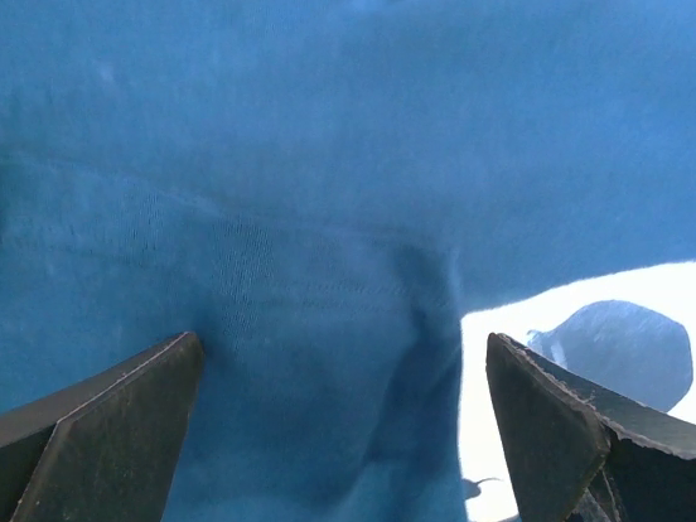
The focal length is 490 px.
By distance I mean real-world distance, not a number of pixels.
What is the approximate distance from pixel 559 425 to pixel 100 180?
135 millimetres

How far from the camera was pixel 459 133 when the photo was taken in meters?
0.17

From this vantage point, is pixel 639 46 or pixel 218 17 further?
pixel 639 46

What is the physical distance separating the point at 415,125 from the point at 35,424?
5.26 inches

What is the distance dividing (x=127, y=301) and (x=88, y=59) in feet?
0.23

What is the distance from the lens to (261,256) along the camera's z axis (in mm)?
152

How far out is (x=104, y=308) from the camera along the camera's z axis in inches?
5.66

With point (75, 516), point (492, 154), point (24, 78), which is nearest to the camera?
point (75, 516)

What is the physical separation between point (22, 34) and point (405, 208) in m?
0.12

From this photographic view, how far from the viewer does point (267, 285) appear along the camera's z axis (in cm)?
15.1

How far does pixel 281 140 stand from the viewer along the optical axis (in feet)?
0.52

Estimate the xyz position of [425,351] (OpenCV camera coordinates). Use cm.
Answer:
(2.6, 3.0, 16.5)

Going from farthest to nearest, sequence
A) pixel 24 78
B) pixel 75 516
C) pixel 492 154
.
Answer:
1. pixel 492 154
2. pixel 24 78
3. pixel 75 516

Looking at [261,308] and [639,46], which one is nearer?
[261,308]

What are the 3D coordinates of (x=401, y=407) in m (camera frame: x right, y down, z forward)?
(0.018, 0.050, 0.167)

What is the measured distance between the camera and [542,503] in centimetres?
10.2

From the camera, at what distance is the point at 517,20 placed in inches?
6.67

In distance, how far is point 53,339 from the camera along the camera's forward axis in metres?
0.14

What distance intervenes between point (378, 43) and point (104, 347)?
5.01 inches

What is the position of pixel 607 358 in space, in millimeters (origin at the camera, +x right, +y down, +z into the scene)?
(100, 38, 185)

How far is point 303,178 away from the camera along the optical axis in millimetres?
158

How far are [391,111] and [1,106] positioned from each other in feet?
0.37

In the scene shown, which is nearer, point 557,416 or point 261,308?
point 557,416
